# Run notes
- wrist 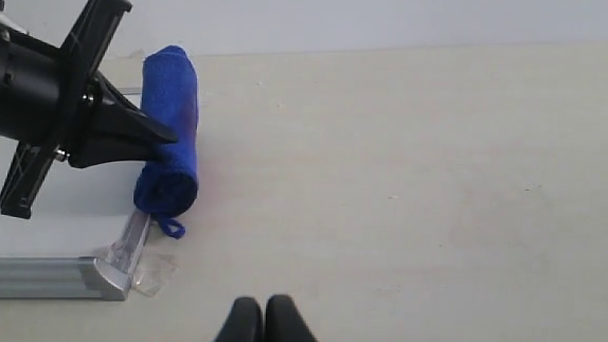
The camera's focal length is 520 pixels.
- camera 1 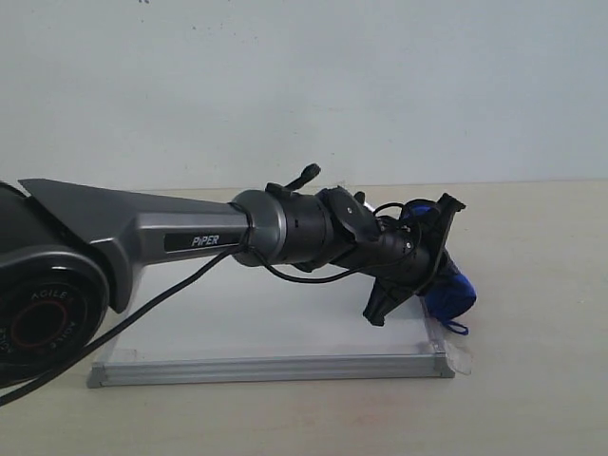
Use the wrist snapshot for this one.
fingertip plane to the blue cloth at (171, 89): 13.5in
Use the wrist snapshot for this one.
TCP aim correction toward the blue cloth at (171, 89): 3.0in left and 0.1in up
